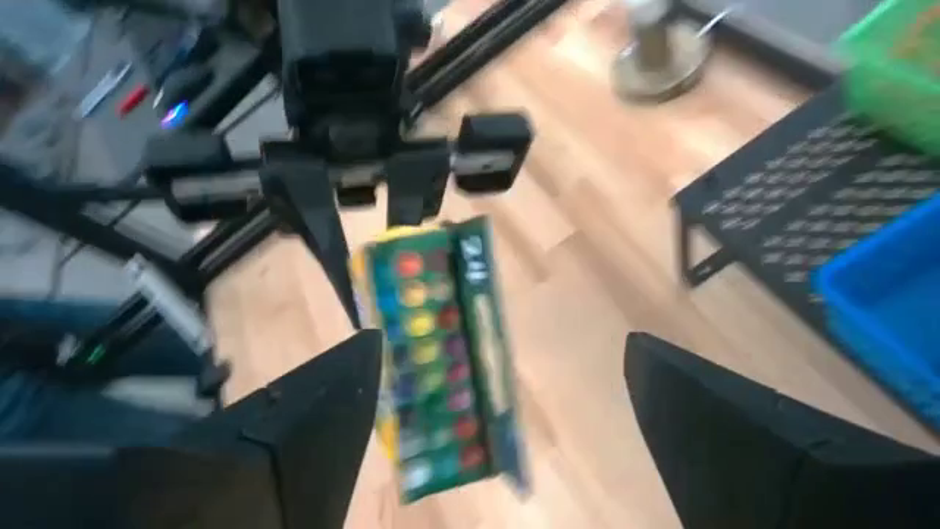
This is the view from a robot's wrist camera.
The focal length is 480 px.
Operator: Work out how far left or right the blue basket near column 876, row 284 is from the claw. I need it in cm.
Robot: 19.0 cm to the right
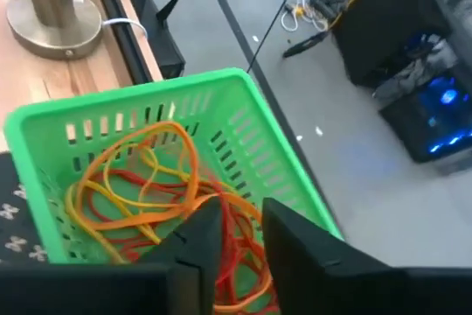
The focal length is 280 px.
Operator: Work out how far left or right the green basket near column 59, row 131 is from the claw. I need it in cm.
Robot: 7.5 cm to the left
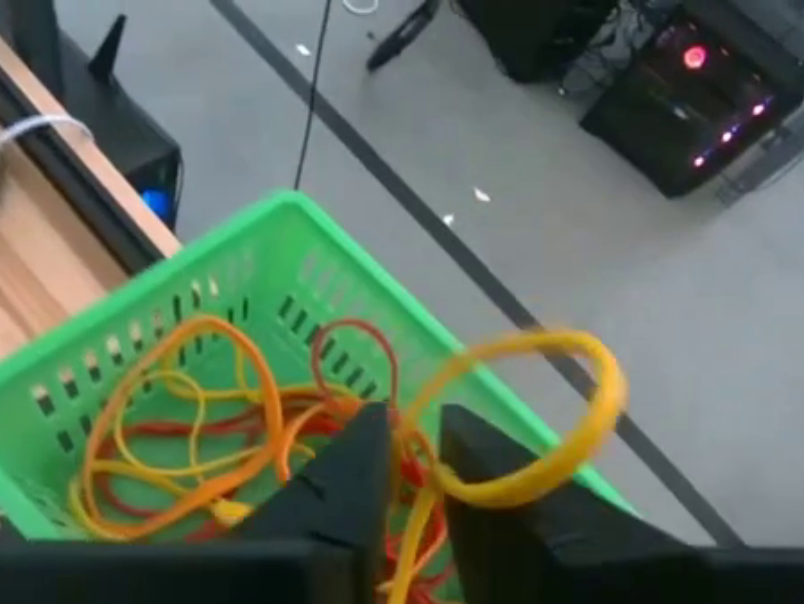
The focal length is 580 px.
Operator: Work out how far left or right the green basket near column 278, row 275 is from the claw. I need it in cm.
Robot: 4.1 cm to the left
